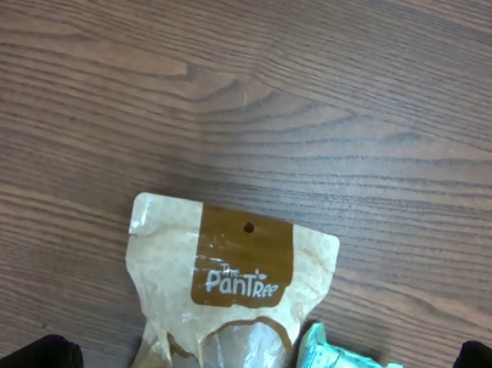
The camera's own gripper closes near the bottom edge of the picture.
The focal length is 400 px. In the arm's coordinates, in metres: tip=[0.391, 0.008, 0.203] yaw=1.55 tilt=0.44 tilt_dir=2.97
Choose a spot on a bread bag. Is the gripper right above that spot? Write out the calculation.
Bread bag: at (232, 279)
Spot straight below the gripper: (243, 267)
Offset right in the image: about -0.007 m
Offset up in the image: about -0.007 m
Image right, in the arm's axes = (cos(yaw), sin(yaw)) = (cos(1.55), sin(1.55)) = (0.021, 1.000)
Image up, in the arm's axes = (-sin(yaw), cos(yaw)) = (-1.000, 0.021)
Move = offset right * image right + offset up * image up = -0.007 * (0.021, 1.000) + (-0.007) * (-1.000, 0.021) = (0.007, -0.007) m
Target = tip + move = (0.391, 0.008) + (0.007, -0.007) = (0.398, 0.001) m
Distance to move = sqrt(0.007^2 + (-0.007)^2) = 0.010 m
Lined up (within 0.02 m)? 0.010 < 0.02, so yes
